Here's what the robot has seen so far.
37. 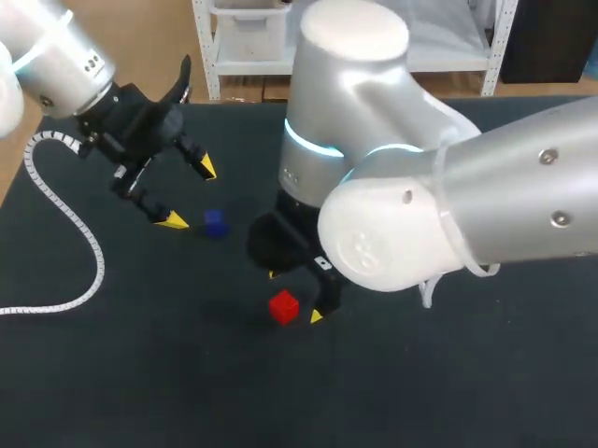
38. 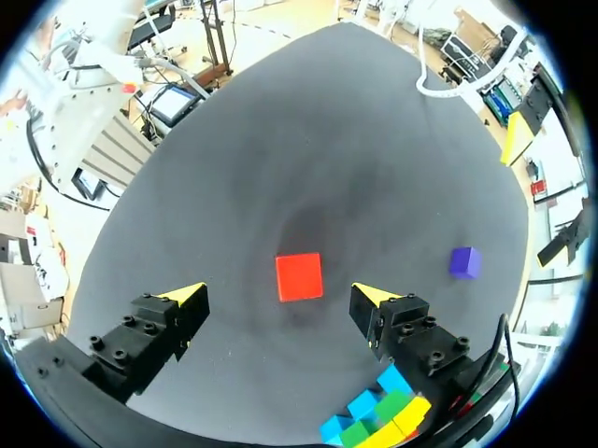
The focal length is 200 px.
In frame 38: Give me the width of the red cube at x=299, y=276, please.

30 mm.

